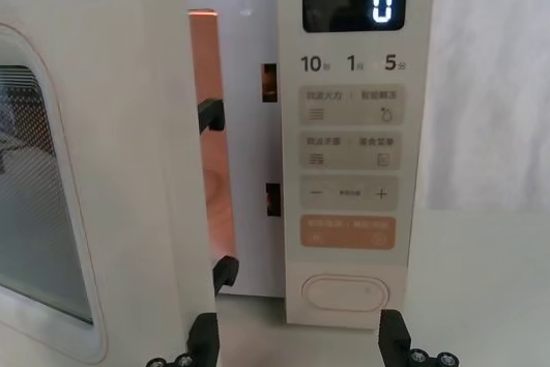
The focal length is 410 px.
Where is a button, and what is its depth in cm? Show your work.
Pixel: (346, 293)
Endpoints: (301, 293), (388, 293)
Size in the image = 388 - 301 = 87 px
True size ≈ 5.8 cm
Depth = focal length * true size / size in the image = 410 * 5.8 / 87 = 27.3 cm
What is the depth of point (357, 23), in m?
0.21
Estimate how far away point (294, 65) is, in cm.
22.2
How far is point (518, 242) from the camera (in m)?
0.41
